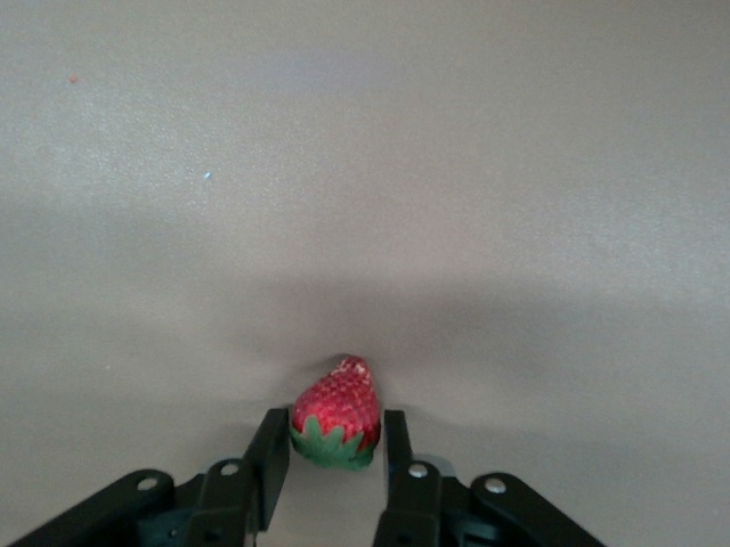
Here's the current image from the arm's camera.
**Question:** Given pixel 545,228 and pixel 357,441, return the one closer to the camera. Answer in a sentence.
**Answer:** Of pixel 545,228 and pixel 357,441, the shallower in depth is pixel 357,441.

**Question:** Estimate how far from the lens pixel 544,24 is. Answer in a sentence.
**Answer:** From the lens, pixel 544,24 is about 15.5 cm away.

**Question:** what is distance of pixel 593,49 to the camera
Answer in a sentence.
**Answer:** Measured from the camera, pixel 593,49 is 15.7 cm away.

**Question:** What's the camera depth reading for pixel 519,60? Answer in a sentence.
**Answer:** The estimated depth of pixel 519,60 from the camera is 15.6 cm.

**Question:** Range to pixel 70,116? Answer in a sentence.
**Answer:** The depth at pixel 70,116 is 14.9 cm.

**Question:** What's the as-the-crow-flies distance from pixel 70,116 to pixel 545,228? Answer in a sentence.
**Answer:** As the crow flies, pixel 70,116 to pixel 545,228 is 17.2 cm.

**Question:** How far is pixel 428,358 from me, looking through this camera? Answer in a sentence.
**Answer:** Looking through the camera, pixel 428,358 is about 16.4 cm away.

